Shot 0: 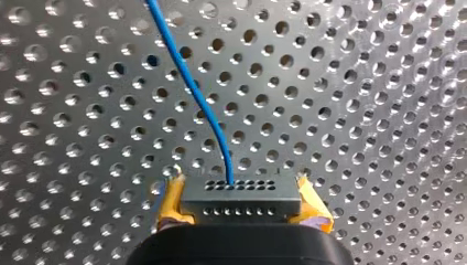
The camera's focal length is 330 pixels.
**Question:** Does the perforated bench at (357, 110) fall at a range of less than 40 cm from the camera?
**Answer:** Yes.

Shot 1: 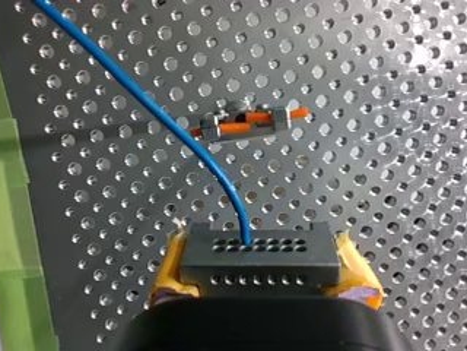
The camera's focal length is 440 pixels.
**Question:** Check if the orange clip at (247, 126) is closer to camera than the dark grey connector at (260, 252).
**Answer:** No.

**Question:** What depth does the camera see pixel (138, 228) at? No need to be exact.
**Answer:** About 32 cm.

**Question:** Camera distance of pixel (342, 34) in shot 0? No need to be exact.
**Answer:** About 21 cm.

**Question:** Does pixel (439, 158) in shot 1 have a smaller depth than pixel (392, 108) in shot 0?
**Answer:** No.

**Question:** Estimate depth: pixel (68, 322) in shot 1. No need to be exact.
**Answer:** About 34 cm.

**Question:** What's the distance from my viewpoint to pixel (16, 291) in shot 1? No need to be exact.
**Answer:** About 33 cm.

